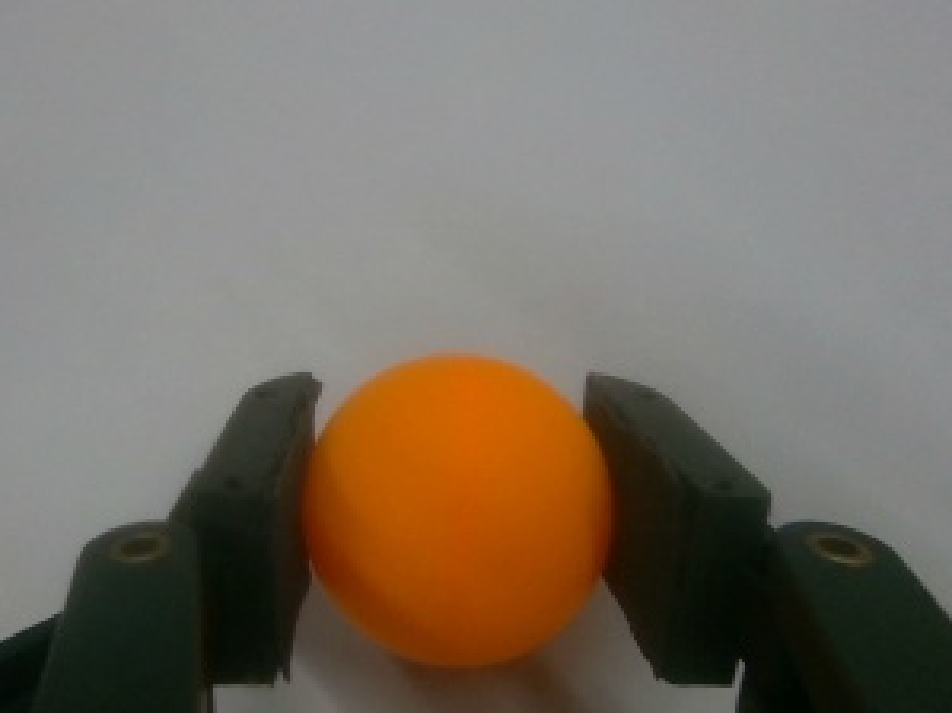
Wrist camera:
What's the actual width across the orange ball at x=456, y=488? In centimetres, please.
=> 3.7 cm.
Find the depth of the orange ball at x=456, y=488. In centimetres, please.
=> 7.6 cm.
